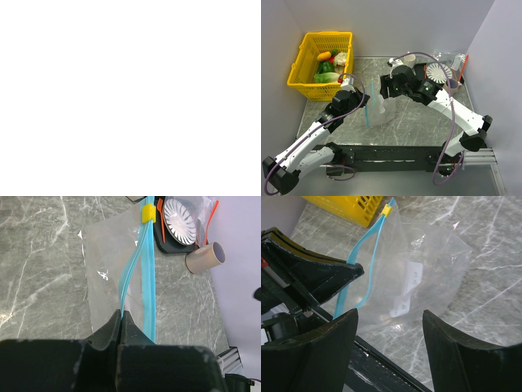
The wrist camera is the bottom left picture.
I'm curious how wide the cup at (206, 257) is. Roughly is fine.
I'd put it at 8 cm.

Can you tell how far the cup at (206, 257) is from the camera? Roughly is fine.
Its depth is about 56 cm.

